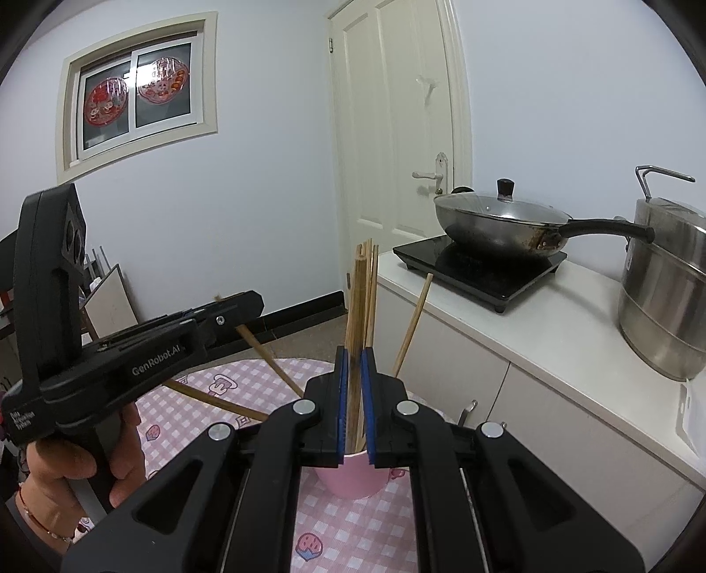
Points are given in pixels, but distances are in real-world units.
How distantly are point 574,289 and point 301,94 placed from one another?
1.624 meters

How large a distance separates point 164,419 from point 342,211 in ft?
4.939

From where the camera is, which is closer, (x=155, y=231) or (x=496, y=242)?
(x=496, y=242)

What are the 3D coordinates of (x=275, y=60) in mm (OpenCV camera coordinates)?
(-445, -1319, 1130)

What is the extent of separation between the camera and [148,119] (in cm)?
98.4

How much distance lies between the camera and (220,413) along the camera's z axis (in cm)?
33.1

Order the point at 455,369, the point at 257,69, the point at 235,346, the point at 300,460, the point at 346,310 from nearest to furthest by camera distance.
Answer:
1. the point at 300,460
2. the point at 455,369
3. the point at 257,69
4. the point at 235,346
5. the point at 346,310

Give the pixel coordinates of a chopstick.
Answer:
[269, 359]

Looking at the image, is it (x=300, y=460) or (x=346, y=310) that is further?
(x=346, y=310)

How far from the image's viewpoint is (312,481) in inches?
9.60

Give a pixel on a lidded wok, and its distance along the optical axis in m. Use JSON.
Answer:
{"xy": [498, 220], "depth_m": 0.397}

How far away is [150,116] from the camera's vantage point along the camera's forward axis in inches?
38.70

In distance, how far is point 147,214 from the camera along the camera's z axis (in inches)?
44.81

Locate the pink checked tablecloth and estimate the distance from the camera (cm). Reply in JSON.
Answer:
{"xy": [193, 425], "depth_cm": 30.6}

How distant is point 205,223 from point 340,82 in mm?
1101

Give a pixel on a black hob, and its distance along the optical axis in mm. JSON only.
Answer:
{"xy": [485, 273], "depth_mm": 443}

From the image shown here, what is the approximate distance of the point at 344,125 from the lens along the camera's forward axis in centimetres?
133.0

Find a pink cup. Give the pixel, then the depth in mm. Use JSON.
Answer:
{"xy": [353, 476], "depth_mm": 192}

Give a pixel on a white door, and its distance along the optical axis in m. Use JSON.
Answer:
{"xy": [397, 132], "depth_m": 1.025}

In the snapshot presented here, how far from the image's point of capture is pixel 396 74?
34.91 inches

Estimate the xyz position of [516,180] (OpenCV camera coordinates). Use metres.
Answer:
(0.491, -0.317, 0.661)

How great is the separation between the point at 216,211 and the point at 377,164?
897 millimetres

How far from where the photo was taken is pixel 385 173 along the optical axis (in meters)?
1.186
